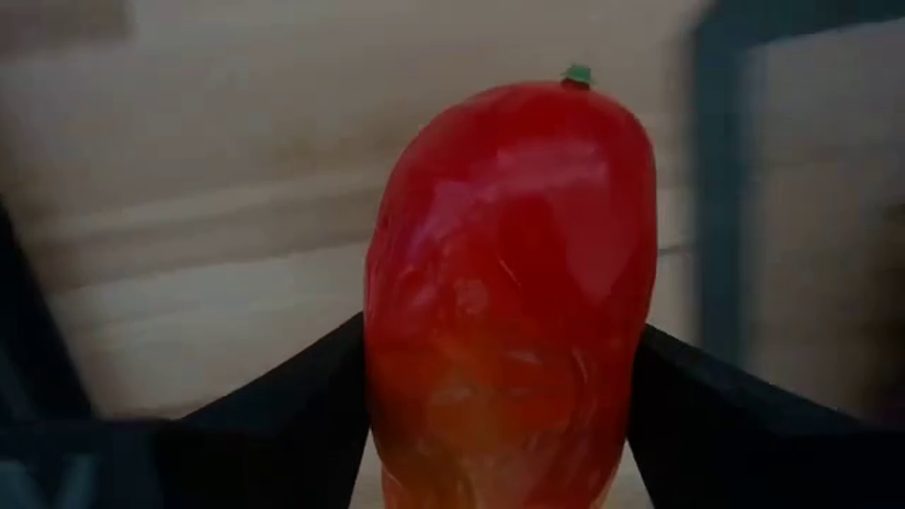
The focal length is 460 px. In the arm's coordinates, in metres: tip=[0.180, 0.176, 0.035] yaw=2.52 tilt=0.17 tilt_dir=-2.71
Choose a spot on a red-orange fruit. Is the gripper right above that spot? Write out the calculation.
Red-orange fruit: at (511, 283)
Spot straight below the gripper: (498, 339)
Offset right in the image ≈ -0.004 m
Offset up in the image ≈ 0.023 m
Image right, in the arm's axes = (cos(yaw), sin(yaw)) = (cos(2.52), sin(2.52)) = (-0.813, 0.582)
Image up, in the arm's axes = (-sin(yaw), cos(yaw)) = (-0.582, -0.813)
Move = offset right · image right + offset up · image up = -0.004 · (-0.813, 0.582) + 0.023 · (-0.582, -0.813) = (-0.010, -0.021) m
Goal = tip + move = (0.180, 0.176) + (-0.010, -0.021) = (0.170, 0.155) m
Length of the move = √((-0.010)² + (-0.021)²) = 0.023 m
Lined up (within 0.02 m)? 0.023 ≥ 0.02, so no
